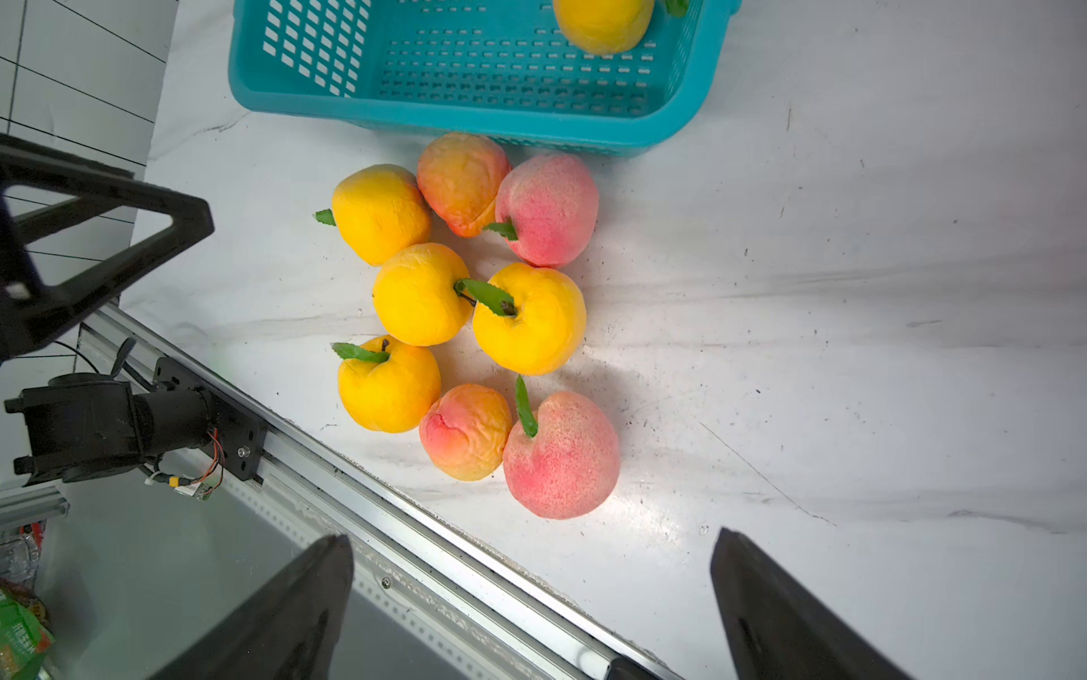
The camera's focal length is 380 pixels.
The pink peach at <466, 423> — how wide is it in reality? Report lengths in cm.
About 6.5 centimeters across.
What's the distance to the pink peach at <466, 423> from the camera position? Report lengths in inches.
10.5 inches or so.
